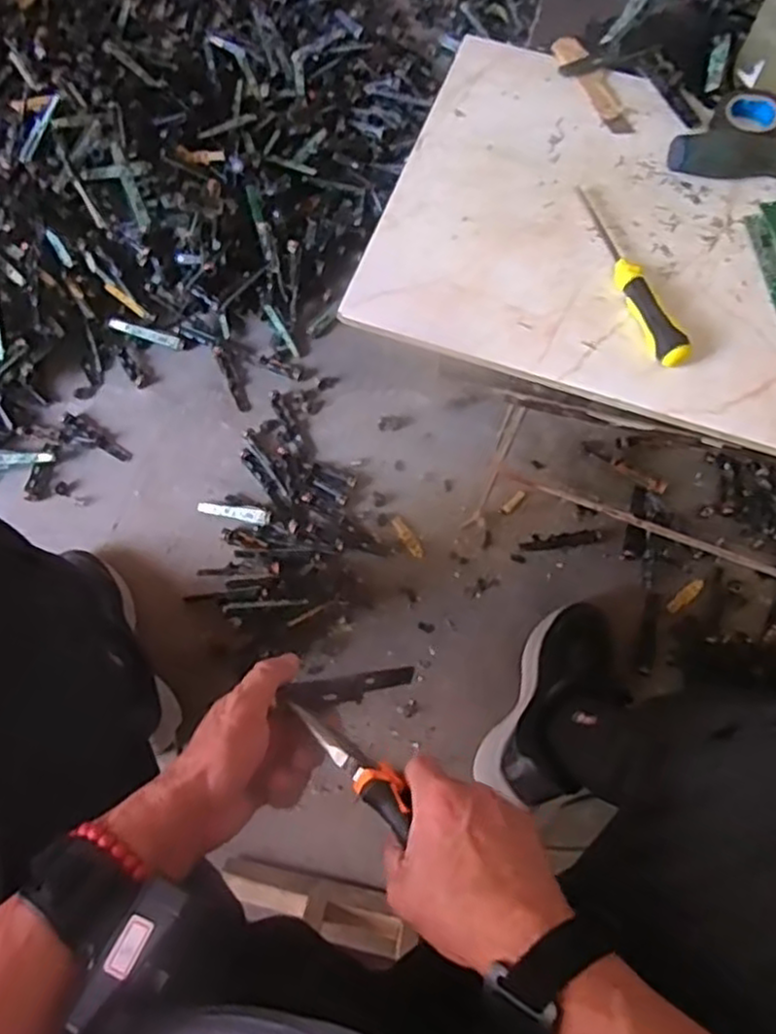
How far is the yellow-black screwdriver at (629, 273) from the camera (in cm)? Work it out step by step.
Edges: (575, 189), (689, 357)
Real size across the line of sight: about 14.1 cm
Apparent size = sqrt((689 - 575)^2 + (357 - 189)^2) = 203 px
Focal length: about 700 px
Depth = focal length * real size / apparent size = 700 * 14.1 / 203 = 48.6 cm
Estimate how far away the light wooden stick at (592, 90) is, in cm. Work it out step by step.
Edges: (558, 38), (631, 132)
Real size across the line of sight: about 9.6 cm
Apparent size = sqrt((631 - 558)^2 + (132 - 38)^2) = 119 px
Depth = focal length * real size / apparent size = 700 * 9.6 / 119 = 56.5 cm
